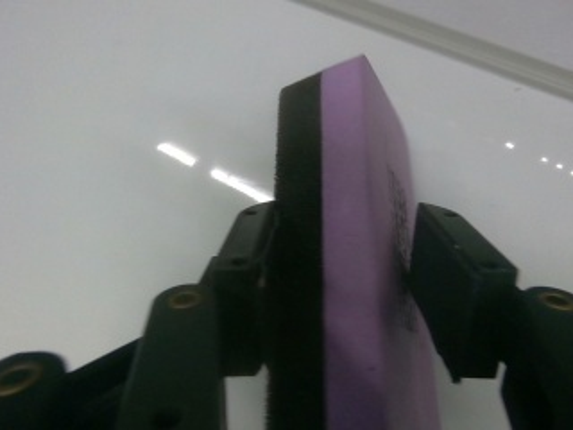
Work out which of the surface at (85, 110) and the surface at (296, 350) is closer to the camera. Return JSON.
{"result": "surface at (296, 350)"}
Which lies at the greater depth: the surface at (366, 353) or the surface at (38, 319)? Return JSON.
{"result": "surface at (38, 319)"}
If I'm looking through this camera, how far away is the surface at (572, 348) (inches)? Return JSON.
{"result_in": 2.1}
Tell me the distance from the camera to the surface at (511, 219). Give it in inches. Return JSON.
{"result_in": 5.9}
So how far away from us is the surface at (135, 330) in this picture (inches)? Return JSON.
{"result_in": 5.4}
